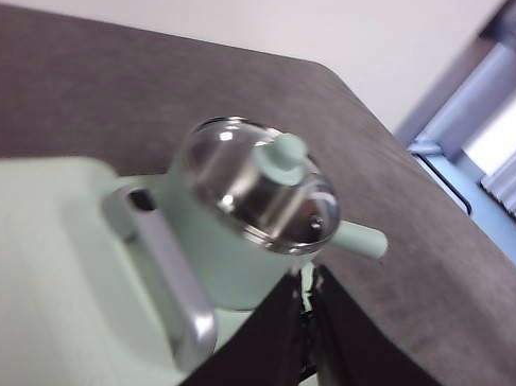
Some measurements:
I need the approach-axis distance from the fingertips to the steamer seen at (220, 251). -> 0.228 metres
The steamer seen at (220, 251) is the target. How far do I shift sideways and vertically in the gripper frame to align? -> Left 0.070 metres, down 0.125 metres
